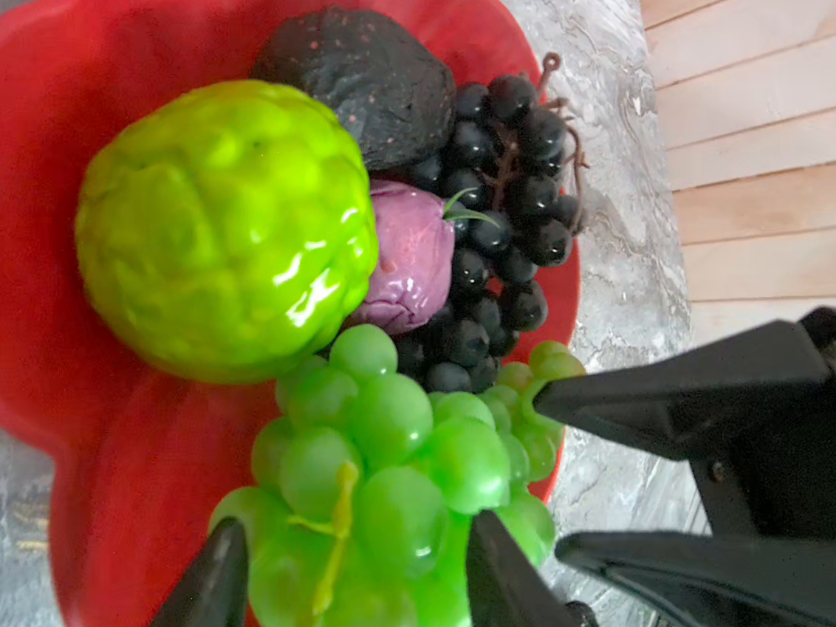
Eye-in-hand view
**Question:** Looking at the image, does the bumpy lime-green ball located at (221, 230) sit to the right of the end effector? Reply YES or NO.
**Answer:** NO

**Question:** Camera view: the small purple ball located at (410, 253) left or right of the gripper?
**Answer:** right

**Question:** Robot, how far forward along the approach axis is the bumpy lime-green ball located at (221, 230) from your fingertips?
**Answer:** 2.9 centimetres

**Question:** up or down in the cam view to aim at the bumpy lime-green ball located at (221, 230)
**Answer:** up

**Question:** What's the approach distance from the fingertips to the small purple ball located at (410, 253)?
**Answer:** 8.3 centimetres

